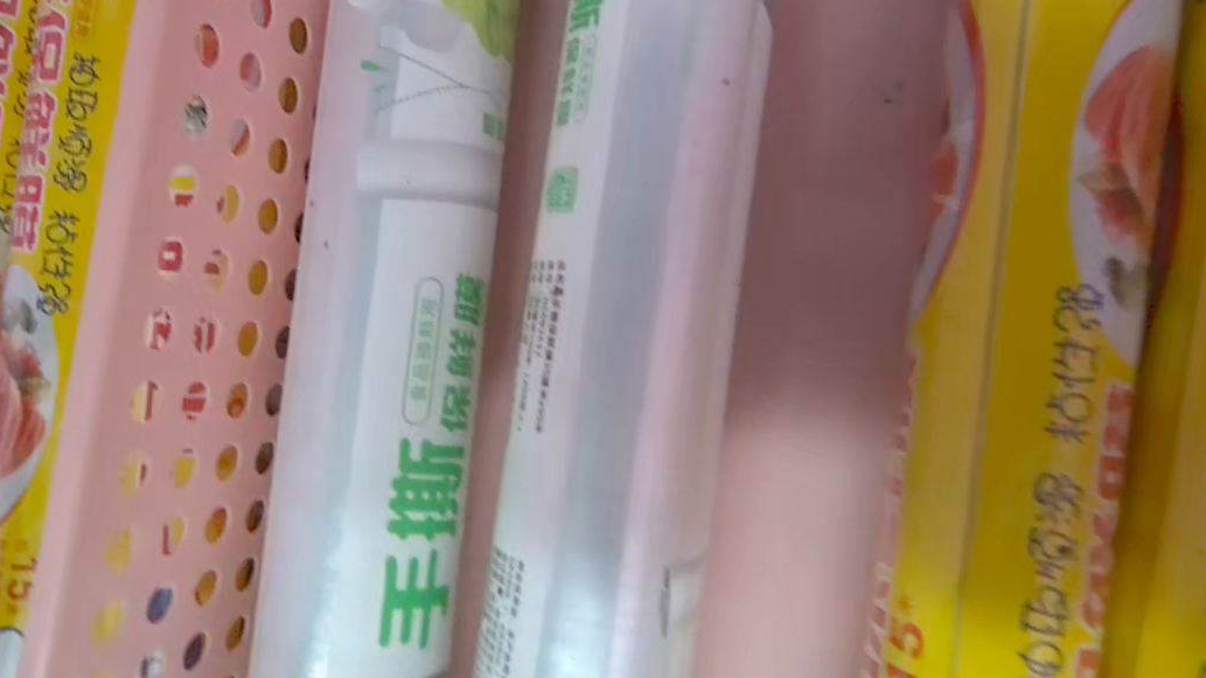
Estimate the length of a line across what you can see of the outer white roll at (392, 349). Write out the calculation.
True span: about 4.6 cm
Edge pixels: (291, 340), (478, 358)
Apparent span = sqrt((478 - 291)^2 + (358 - 340)^2) = 188 px
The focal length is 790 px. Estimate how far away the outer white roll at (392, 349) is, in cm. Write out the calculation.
Depth = focal length * true span / apparent span = 790 * 4.6 / 188 = 19.3 cm
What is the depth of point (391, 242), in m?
0.185
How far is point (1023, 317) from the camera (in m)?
0.148
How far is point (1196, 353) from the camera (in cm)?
14.7
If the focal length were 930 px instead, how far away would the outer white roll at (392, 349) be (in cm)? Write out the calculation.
Depth = focal length * true span / apparent span = 930 * 4.6 / 188 = 22.8 cm
